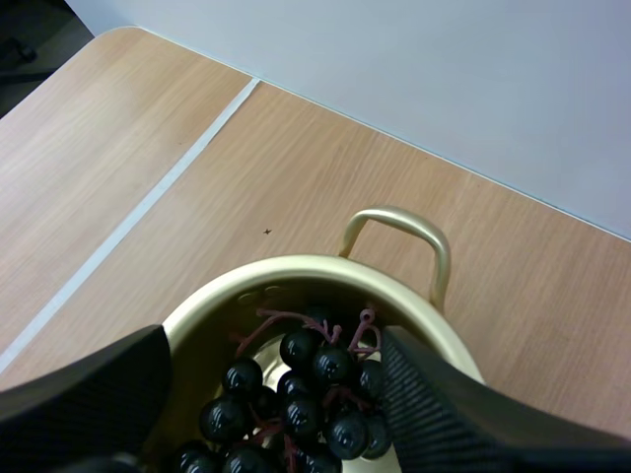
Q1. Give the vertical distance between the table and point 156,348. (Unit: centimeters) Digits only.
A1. 14.0

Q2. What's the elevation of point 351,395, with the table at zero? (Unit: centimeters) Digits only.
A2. 5.4

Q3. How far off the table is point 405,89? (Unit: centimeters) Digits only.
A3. 5.2

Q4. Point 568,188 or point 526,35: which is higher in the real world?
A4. point 526,35

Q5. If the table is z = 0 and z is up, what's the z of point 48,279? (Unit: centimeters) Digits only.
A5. 0.0

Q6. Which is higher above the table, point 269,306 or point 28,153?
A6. point 269,306

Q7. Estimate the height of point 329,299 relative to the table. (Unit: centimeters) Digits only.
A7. 5.5

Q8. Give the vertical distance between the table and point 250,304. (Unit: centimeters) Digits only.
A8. 5.7

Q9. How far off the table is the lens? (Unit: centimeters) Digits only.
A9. 24.1

